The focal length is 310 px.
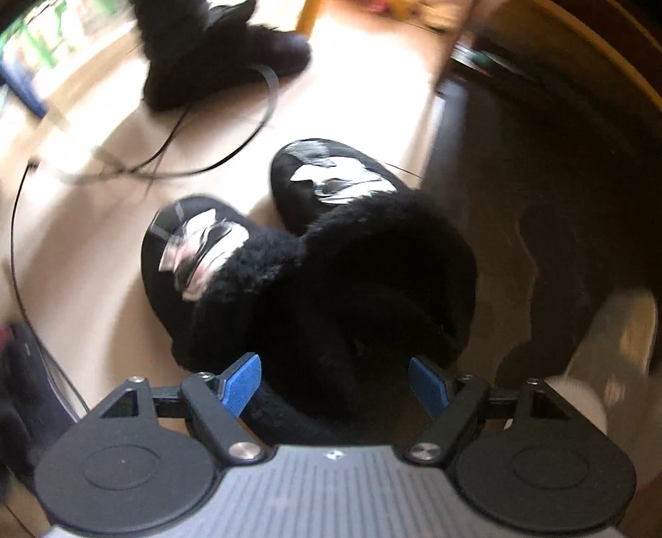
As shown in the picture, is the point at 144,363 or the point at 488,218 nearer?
the point at 144,363

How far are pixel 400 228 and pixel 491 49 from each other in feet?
1.636

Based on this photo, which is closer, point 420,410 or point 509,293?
point 420,410

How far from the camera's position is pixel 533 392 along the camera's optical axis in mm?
78

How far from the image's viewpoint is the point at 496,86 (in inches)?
15.03

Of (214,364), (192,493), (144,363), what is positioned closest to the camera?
(192,493)

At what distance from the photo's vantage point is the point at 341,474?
48 millimetres

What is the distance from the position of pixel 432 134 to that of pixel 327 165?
19.4 centimetres

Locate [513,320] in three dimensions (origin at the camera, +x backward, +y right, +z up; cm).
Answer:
(-26.6, 17.6, -3.2)

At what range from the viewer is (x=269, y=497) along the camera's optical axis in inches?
1.61

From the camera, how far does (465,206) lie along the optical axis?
30.1 centimetres

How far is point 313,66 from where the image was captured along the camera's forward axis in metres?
0.361

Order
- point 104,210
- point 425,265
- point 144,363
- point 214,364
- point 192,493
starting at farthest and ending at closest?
point 104,210, point 144,363, point 425,265, point 214,364, point 192,493

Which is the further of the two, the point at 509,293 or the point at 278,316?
the point at 509,293

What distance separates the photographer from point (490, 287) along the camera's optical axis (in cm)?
27.4

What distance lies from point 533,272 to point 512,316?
2.55 inches

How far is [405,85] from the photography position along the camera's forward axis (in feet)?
1.193

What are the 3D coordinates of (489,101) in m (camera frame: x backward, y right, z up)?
(-0.377, 0.246, 0.295)

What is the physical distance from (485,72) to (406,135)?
0.804ft

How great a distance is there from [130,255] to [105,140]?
209mm

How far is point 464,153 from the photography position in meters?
0.328

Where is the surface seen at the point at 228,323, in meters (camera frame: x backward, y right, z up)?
(-0.152, -0.055, -0.019)
